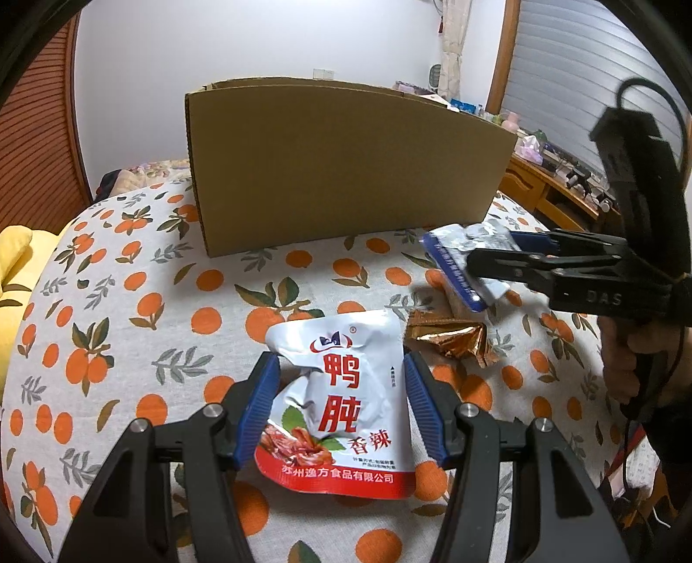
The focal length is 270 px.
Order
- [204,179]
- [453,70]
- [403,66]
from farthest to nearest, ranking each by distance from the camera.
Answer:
[403,66] → [453,70] → [204,179]

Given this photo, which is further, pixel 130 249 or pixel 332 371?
pixel 130 249

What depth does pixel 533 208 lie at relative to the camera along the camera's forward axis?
1.097 metres

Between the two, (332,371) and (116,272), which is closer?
(332,371)

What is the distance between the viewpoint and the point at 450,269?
16.5 centimetres

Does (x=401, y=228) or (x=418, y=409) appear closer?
(x=418, y=409)

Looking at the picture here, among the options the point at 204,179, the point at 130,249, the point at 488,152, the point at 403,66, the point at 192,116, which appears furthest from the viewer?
the point at 403,66

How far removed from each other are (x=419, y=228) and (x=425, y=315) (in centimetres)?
12.0

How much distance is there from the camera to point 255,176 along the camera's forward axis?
158 millimetres

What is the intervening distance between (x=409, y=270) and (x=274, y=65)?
6.631ft

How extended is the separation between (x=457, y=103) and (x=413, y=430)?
2.214 meters

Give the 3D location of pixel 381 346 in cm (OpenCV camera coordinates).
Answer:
(1.7, 3.1, 12.4)

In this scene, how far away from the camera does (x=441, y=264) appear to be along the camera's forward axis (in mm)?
169

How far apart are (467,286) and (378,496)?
13.1cm

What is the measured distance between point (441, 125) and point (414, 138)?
29 millimetres

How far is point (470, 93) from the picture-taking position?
5.118 ft

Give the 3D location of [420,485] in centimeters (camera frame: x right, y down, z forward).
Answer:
(3.5, 9.6, 9.6)

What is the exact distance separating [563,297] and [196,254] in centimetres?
24.4

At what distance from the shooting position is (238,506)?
7.8cm

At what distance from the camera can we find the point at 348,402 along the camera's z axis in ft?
0.338

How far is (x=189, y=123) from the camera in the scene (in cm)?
11.5

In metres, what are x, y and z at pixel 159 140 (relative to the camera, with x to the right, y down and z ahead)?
(-1.330, -1.025, 1.377)

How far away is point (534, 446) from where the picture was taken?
2.08 inches
